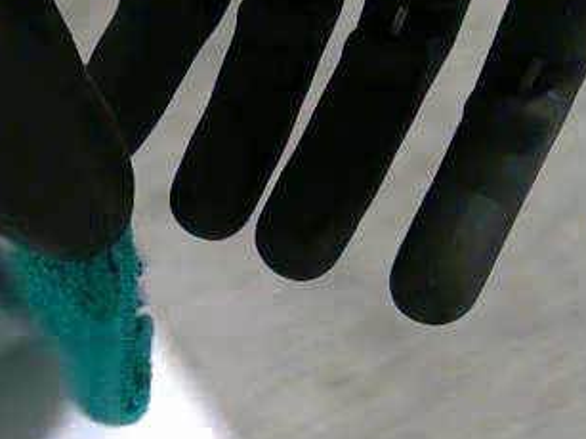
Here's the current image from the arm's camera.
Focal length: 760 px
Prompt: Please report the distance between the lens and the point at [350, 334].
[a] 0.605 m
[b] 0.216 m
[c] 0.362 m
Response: [a]

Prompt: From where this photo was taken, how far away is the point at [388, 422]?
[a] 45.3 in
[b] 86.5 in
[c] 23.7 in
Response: [c]

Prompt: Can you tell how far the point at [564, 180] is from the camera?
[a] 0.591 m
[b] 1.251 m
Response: [a]

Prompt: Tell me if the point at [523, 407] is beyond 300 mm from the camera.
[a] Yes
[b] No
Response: [a]

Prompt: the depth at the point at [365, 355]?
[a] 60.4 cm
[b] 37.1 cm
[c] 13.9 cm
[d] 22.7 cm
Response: [a]

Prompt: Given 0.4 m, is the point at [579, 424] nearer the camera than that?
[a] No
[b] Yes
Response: [a]

